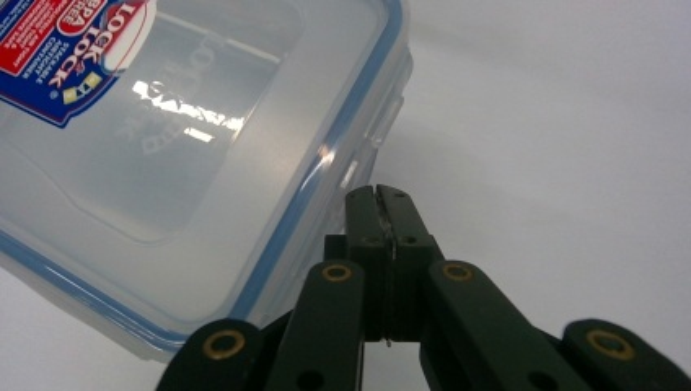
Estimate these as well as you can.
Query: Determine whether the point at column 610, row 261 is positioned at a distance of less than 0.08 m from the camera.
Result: No
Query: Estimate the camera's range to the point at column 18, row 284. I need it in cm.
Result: 16.7 cm
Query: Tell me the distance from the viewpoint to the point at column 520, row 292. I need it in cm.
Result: 14.6 cm
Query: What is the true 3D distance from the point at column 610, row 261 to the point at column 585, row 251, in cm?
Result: 1.0 cm
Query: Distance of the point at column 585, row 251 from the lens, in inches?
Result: 5.9 in
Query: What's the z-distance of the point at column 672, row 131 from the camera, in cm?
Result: 16.0 cm
